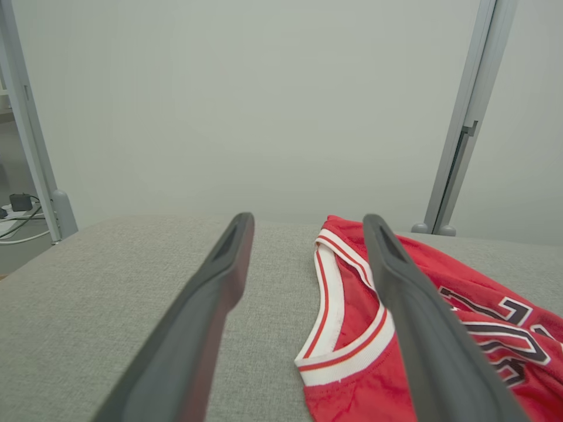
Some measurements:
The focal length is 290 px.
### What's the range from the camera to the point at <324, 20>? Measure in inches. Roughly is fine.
21 in

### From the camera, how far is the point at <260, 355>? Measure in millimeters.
229 mm

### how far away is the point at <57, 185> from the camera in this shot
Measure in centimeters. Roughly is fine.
82 cm

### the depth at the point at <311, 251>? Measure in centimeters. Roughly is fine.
36 cm

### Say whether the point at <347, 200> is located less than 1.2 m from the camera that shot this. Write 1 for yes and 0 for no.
1

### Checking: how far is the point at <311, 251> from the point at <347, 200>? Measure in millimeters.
366 mm

